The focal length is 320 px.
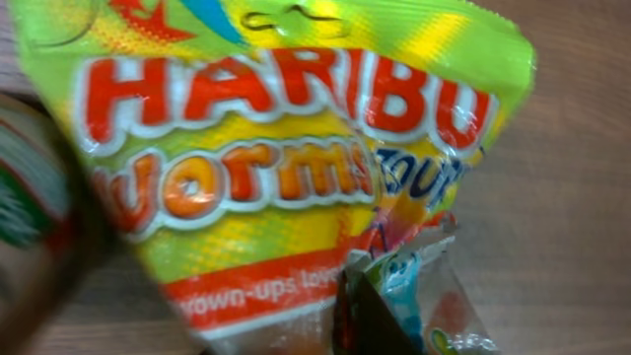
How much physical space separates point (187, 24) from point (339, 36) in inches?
1.62

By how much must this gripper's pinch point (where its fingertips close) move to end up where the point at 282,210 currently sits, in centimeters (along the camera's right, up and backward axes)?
(-0.6, 2.7, 2.5)

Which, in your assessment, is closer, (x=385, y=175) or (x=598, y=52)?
(x=385, y=175)

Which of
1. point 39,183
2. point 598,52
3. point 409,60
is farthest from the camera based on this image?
point 598,52

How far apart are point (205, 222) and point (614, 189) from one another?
20.5 centimetres

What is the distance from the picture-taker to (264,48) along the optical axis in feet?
0.27

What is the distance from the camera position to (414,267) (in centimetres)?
11.4

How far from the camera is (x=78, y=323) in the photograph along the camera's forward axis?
0.10 metres

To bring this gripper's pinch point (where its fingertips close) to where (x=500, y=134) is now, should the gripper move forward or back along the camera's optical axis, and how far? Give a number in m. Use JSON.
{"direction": "forward", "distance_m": 0.042}

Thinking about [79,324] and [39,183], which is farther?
[79,324]

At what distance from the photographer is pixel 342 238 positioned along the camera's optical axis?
0.08 m

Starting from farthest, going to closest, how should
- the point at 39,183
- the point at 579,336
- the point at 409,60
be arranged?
the point at 579,336
the point at 409,60
the point at 39,183

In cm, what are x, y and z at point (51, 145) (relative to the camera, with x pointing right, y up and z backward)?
(-6.5, 0.8, -7.8)

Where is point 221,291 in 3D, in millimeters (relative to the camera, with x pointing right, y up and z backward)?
(-19, -23, -65)

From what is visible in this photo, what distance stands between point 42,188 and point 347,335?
0.256ft

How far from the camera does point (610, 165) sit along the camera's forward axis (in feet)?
0.53

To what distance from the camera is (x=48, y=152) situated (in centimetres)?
7.6

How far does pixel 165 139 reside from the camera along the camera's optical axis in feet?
0.23

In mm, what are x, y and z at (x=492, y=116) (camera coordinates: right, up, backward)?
(57, 20, -103)

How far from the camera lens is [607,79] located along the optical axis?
0.485 feet

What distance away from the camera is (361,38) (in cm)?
9.3

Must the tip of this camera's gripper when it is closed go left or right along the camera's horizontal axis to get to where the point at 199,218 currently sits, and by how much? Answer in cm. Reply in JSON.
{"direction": "left", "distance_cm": 2.3}

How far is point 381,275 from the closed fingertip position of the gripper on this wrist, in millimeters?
22

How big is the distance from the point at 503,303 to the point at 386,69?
13.9 cm

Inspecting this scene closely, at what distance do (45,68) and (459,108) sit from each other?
11.0 cm

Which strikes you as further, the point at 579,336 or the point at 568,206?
the point at 579,336

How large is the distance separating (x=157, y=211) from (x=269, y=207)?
23 millimetres
